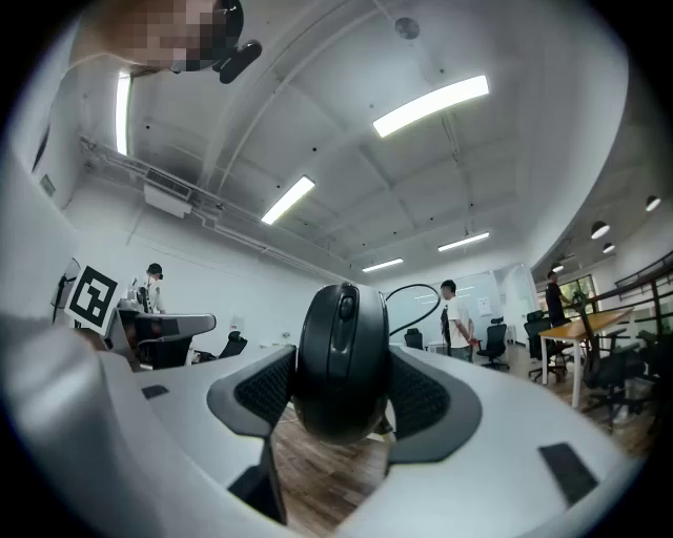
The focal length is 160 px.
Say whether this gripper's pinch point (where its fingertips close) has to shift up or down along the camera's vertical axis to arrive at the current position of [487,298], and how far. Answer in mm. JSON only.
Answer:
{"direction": "down", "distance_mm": 691}

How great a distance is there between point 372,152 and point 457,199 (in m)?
2.335

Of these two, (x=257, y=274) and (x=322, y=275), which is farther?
(x=322, y=275)

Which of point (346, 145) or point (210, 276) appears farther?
point (210, 276)

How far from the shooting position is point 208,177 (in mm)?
2034

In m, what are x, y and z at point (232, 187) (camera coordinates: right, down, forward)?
(-2.182, -1.674, 2.656)

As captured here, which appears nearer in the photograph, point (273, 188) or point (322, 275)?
point (273, 188)

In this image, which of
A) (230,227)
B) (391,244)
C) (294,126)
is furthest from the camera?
(391,244)

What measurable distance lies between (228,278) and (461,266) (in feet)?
19.218

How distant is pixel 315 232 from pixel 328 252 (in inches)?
33.37

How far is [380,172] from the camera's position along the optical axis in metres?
2.703

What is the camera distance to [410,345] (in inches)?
155.12

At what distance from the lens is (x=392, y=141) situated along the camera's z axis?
82.62 inches

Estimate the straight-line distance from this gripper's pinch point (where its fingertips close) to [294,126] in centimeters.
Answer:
282.8

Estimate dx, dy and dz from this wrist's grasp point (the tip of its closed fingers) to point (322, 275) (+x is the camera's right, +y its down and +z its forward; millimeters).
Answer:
(-540, 126, 4642)

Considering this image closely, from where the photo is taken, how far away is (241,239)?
2.929 meters

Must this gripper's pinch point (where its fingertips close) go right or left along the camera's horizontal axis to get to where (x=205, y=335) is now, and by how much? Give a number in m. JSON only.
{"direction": "left", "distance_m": 2.499}

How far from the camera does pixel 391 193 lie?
3.002 metres

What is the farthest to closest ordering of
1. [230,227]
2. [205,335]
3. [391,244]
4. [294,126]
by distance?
[391,244], [230,227], [205,335], [294,126]

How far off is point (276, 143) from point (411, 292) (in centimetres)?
499.6

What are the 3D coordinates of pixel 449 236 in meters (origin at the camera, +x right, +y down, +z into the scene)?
(3.256, -0.987, 4.168)

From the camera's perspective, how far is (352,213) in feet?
11.815

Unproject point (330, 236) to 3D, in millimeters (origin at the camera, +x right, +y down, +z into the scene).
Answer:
(-292, -987, 4684)

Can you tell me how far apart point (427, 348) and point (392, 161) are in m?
4.500

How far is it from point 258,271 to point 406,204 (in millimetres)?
3804

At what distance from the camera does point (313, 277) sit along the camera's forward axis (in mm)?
4862

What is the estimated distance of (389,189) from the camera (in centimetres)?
302.8
